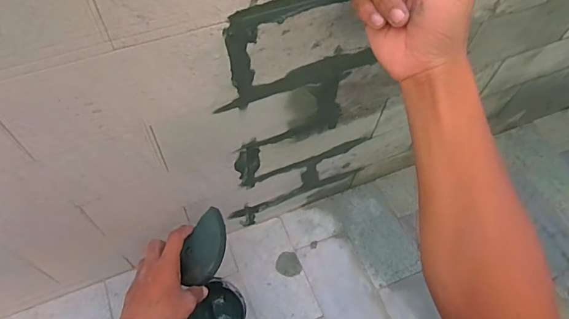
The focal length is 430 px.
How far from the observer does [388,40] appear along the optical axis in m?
0.331

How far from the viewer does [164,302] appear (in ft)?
1.578

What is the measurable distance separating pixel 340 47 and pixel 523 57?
369mm

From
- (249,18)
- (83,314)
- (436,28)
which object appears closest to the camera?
(436,28)

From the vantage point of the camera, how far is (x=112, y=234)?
22.24 inches

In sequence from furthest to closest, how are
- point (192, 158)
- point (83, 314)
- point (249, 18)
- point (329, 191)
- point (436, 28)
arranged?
point (329, 191)
point (83, 314)
point (192, 158)
point (249, 18)
point (436, 28)

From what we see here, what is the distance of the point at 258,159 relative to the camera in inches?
22.27

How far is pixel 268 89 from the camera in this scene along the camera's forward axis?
0.444 m

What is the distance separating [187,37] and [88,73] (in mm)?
82

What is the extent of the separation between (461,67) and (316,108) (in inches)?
8.67

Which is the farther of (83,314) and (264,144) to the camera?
(83,314)

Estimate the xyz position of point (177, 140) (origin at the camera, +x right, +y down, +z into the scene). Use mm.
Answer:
(-114, -20, 454)

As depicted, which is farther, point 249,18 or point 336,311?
point 336,311

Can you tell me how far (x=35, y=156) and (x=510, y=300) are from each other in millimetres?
405

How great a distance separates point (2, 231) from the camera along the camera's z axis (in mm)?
457

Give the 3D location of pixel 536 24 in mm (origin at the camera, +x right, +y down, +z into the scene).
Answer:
(336, -180, 568)

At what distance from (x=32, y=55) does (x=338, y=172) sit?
50.4 centimetres

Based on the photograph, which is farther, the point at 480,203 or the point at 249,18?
the point at 249,18

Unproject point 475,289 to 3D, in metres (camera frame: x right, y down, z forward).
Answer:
(0.142, 0.097, 0.315)

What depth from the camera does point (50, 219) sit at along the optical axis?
0.476 meters

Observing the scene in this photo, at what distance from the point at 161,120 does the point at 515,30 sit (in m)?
0.466

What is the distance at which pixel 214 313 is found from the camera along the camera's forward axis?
25.07 inches

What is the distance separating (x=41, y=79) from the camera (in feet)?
1.051
